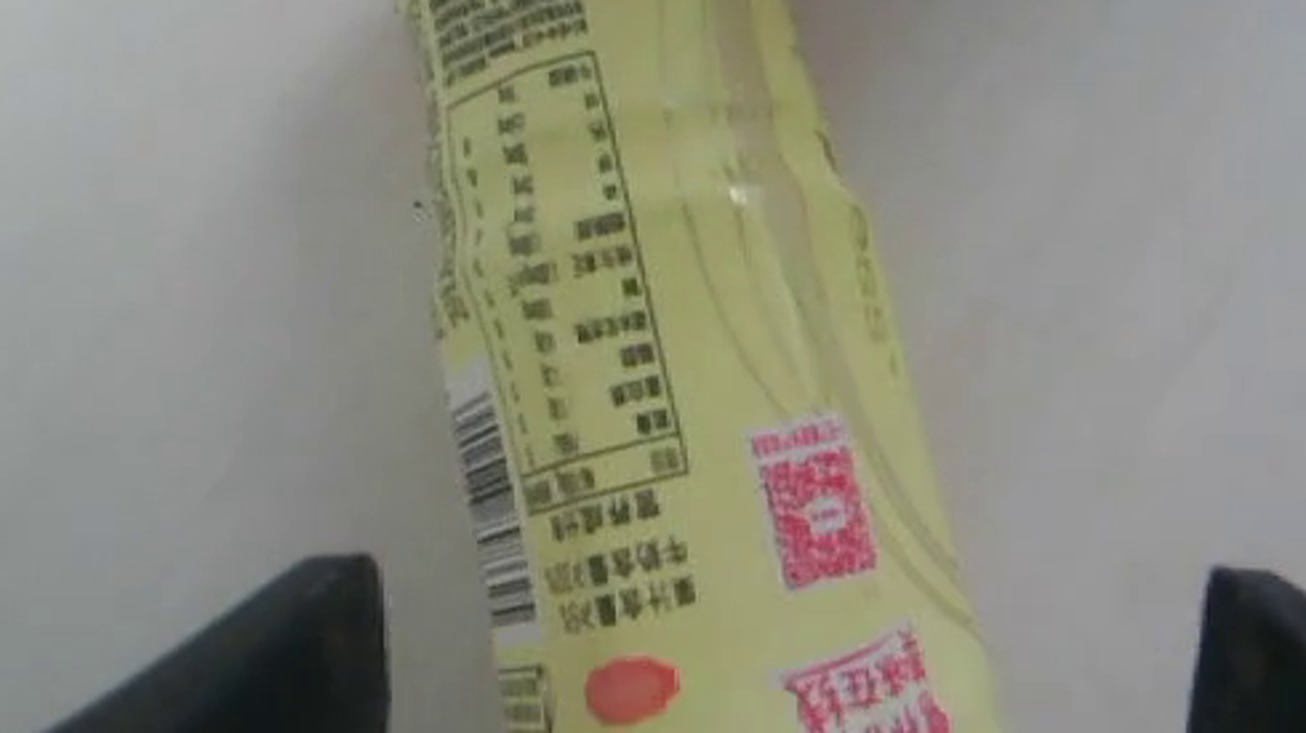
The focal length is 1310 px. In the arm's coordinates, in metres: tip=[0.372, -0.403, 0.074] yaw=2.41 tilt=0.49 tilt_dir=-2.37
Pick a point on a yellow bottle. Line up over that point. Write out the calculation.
Yellow bottle: at (667, 401)
Spot straight below the gripper: (798, 629)
Error right in the picture ≈ -0.015 m
Error up in the picture ≈ 0.026 m
Picture right, in the arm's axes = (cos(yaw), sin(yaw)) = (cos(2.41), sin(2.41)) = (-0.744, 0.668)
Picture up, in the arm's axes = (-sin(yaw), cos(yaw)) = (-0.668, -0.744)
Move = error right × picture right + error up × picture up = -0.015 × (-0.744, 0.668) + 0.026 × (-0.668, -0.744) = (-0.006, -0.029) m
New position = tip + move = (0.372, -0.403) + (-0.006, -0.029) = (0.366, -0.432) m
Distance to move = √((-0.006)² + (-0.029)²) = 0.030 m
Already lined up (within 0.02 m)? 0.030 ≥ 0.02, so no
